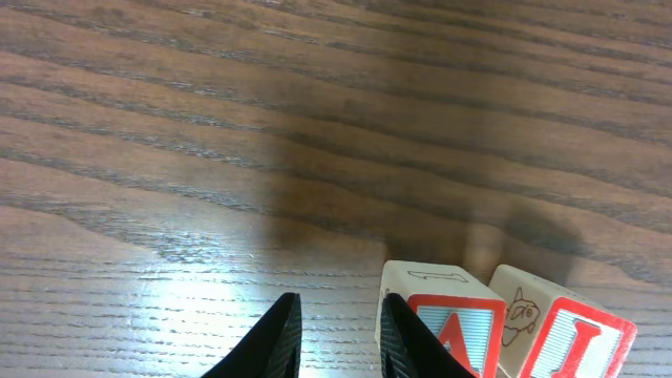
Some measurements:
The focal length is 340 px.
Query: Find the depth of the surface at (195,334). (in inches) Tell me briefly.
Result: The surface at (195,334) is at a depth of 4.7 in.
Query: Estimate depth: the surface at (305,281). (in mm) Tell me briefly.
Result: The camera is separated from the surface at (305,281) by 120 mm.
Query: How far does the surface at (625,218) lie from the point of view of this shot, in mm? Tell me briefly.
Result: The range from the camera to the surface at (625,218) is 130 mm.
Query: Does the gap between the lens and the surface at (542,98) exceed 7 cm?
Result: Yep.
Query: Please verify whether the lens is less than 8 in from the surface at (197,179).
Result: Yep.
